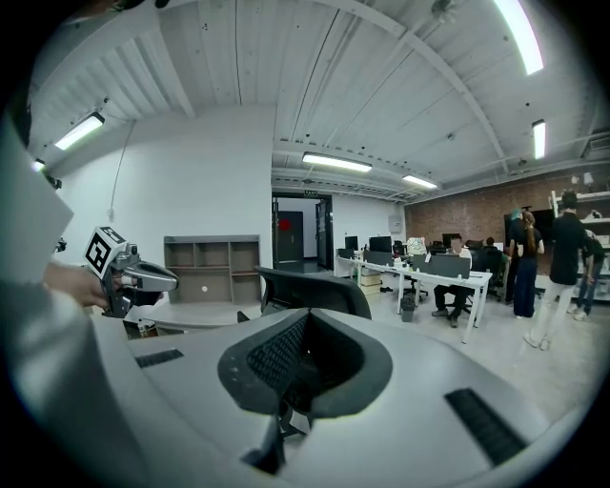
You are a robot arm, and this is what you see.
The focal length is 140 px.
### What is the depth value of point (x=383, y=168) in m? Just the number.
2.73

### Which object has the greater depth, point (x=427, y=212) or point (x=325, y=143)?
point (x=427, y=212)

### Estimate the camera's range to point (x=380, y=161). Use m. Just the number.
2.72

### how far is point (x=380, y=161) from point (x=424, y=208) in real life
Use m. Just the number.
2.64

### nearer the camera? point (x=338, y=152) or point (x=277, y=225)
point (x=338, y=152)

